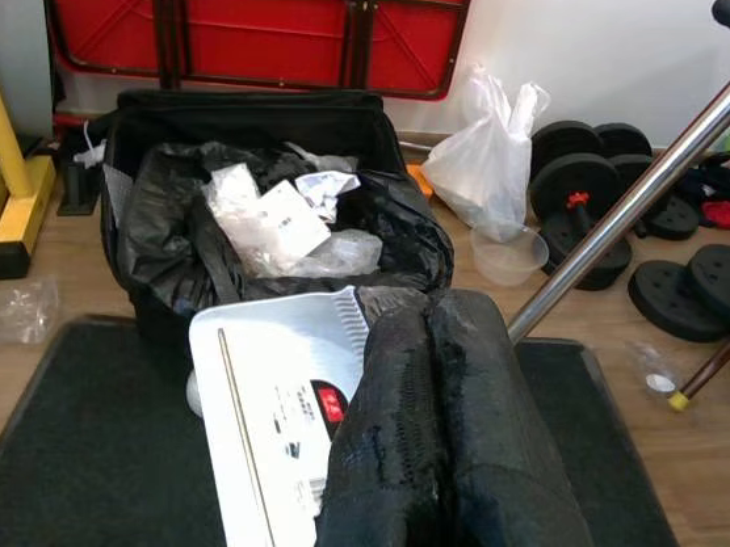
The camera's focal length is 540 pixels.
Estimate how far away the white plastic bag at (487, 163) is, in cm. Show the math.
True size: about 34.8 cm
Edge pixels: (461, 218), (527, 83)
Size in pixels = sqrt((527 - 461)^2 + (218 - 83)^2) = 150 px
Distance from the camera = focal length * true size / size in pixels = 540 * 34.8 / 150 = 125.3 cm
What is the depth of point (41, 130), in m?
1.01
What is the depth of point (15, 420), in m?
0.75
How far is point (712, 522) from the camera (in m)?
0.82
